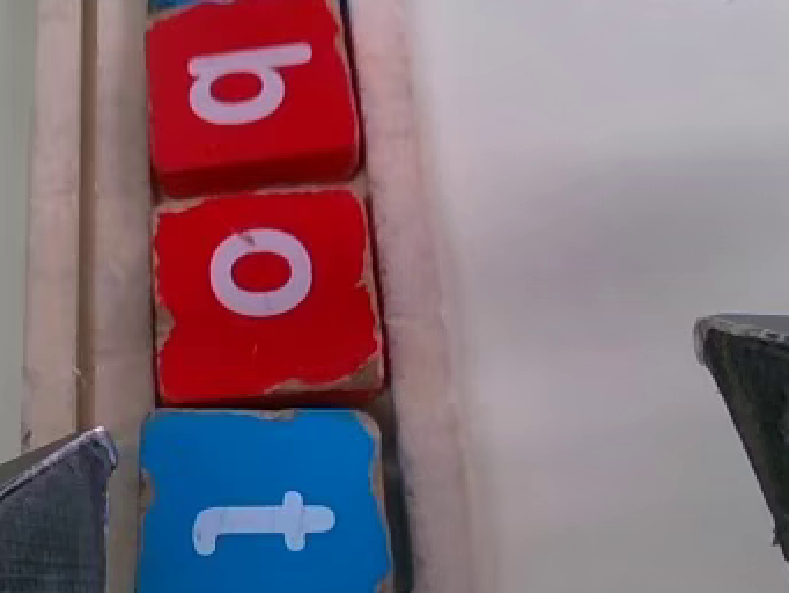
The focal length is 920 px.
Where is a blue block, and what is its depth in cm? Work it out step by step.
Position in the image: (267, 557)
Edge pixels: (142, 537), (387, 537)
Apparent size = 387 - 142 = 245 px
Real size ≈ 3.1 cm
Depth = focal length · real size / apparent size = 920 · 3.1 / 245 = 11.6 cm
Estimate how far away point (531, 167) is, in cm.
14.7
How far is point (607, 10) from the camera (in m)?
0.16
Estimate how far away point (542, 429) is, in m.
0.13
